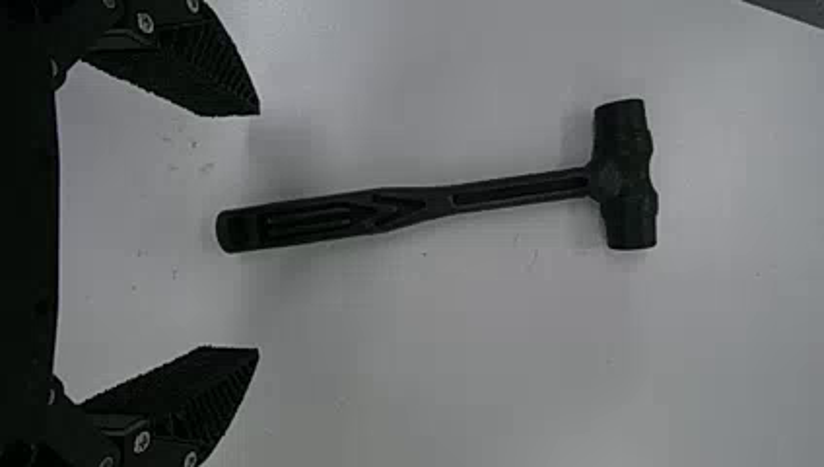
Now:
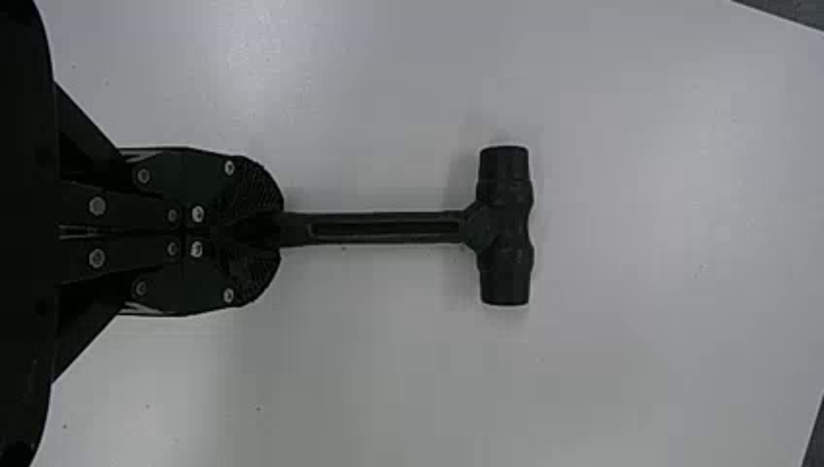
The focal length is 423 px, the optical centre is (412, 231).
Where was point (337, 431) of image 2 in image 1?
[407, 429]
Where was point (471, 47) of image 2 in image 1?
[540, 72]
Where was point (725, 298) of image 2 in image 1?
[770, 309]
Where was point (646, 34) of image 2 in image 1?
[702, 61]
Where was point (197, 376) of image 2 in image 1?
[278, 377]
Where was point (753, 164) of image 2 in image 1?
[798, 184]
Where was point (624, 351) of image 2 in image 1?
[674, 357]
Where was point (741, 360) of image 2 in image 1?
[783, 368]
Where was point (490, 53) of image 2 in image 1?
[558, 78]
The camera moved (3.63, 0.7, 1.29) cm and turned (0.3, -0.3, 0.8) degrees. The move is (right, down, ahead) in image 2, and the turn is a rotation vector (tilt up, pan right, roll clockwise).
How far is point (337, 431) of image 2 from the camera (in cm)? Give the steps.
In image 1: (407, 429)
Lens distortion: small
Without the rotation = (407, 429) rotated by (-0.3, 0.3, -0.8) degrees = (412, 432)
Shift in x = 412 - 337 = 75 px
Pixels from centre = 412 - 412 = 0 px
Depth = (focal length * move right - pixels from centre * move ahead) / shift = (423 * 3.63 - 0 * 1.29) / 75 = (1535.49 - 0) / 75 = 1535.49 / 75 = 20.5 cm
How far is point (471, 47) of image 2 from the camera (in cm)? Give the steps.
In image 1: (540, 72)
Lens distortion: small
Without the rotation = (540, 72) rotated by (-0.3, 0.3, -0.8) degrees = (540, 72)
Shift in x = 540 - 471 = 69 px
Pixels from centre = 540 - 412 = 128 px
Depth = (focal length * move right - pixels from centre * move ahead) / shift = (423 * 3.63 - 128 * 1.29) / 69 = (1535.49 - 165.12) / 69 = 1370.37 / 69 = 19.9 cm
